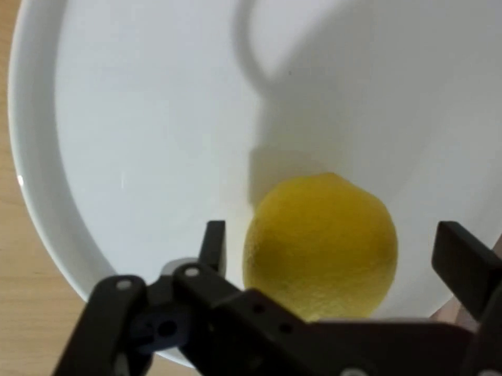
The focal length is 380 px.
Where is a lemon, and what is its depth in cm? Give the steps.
Position in the image: (320, 242)
Opposite edges: (255, 211), (389, 285)
Apparent size = √((389 - 255)² + (285 - 211)²) = 153 px
True size ≈ 6.4 cm
Depth = focal length × true size / apparent size = 380 × 6.4 / 153 = 15.9 cm
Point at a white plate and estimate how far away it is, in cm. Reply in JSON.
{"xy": [187, 100], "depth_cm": 16.7}
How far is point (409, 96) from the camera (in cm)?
19.4
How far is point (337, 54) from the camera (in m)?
0.18
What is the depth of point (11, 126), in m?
0.14
